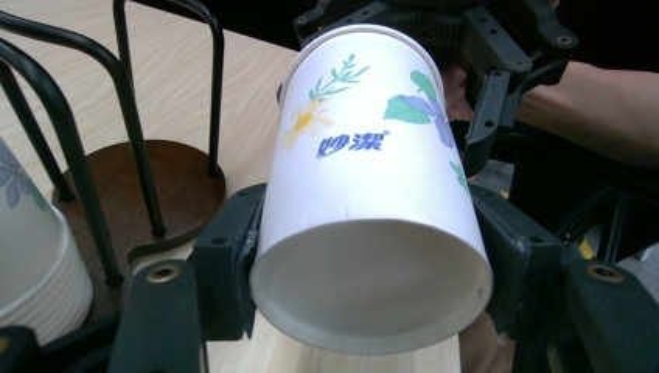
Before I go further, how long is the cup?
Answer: Somewhere around 3.6 in.
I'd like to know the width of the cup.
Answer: 1.8 in or so.
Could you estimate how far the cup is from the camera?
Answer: Depth: 2.4 in.
